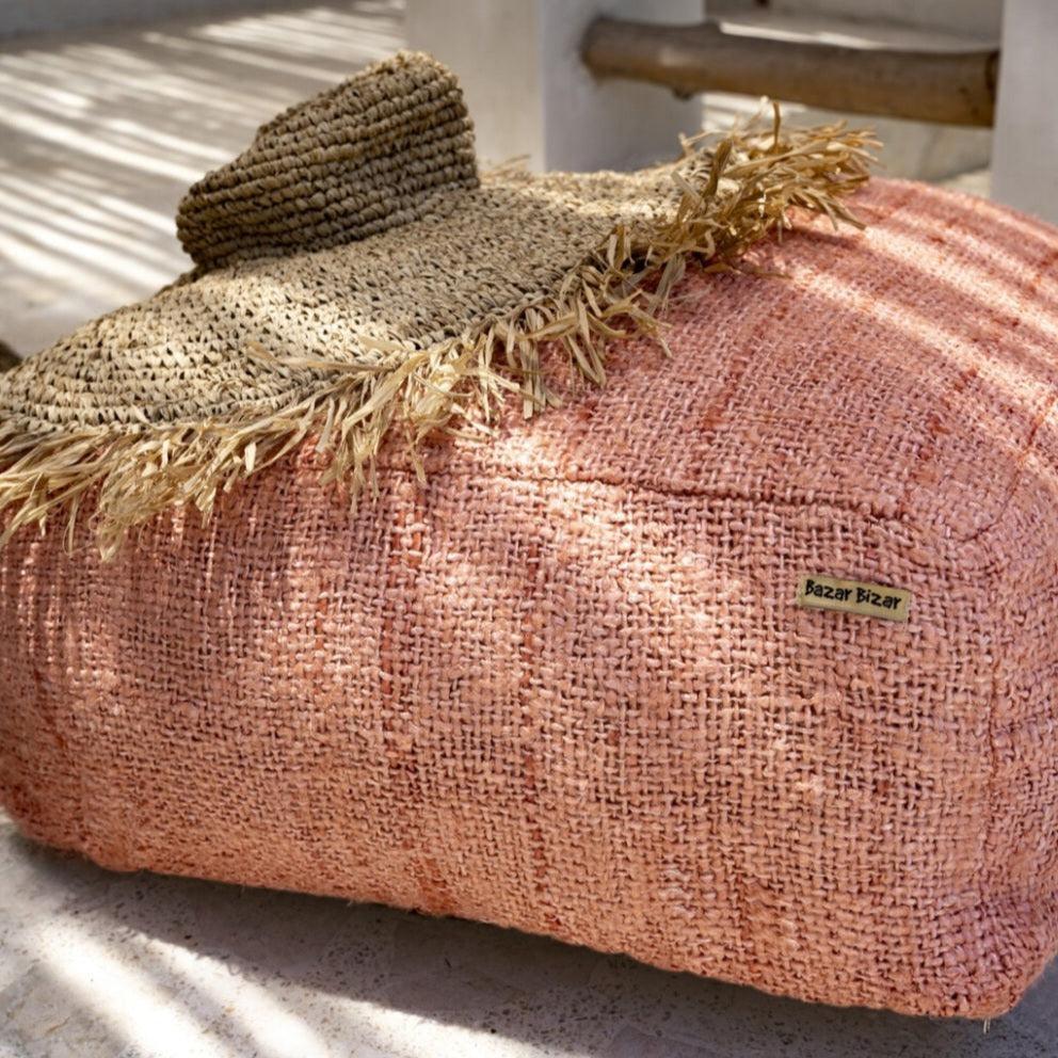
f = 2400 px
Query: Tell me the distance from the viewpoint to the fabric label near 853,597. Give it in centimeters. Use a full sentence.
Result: From the viewpoint of this photo, the fabric label near 853,597 is 112.0 centimeters away.
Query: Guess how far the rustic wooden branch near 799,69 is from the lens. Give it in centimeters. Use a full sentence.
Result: From where the picture was taken, the rustic wooden branch near 799,69 is about 232.7 centimeters away.
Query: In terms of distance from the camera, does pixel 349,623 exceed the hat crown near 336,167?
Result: No
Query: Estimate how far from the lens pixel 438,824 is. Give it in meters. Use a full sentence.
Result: Seen from the camera, pixel 438,824 lies at a depth of 1.209 meters.
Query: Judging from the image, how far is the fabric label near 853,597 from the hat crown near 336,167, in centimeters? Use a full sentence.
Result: Measured point to point, the fabric label near 853,597 and the hat crown near 336,167 are 46.5 centimeters apart.
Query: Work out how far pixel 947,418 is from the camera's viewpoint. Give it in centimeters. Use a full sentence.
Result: Measured from the camera, pixel 947,418 is 117.2 centimeters away.
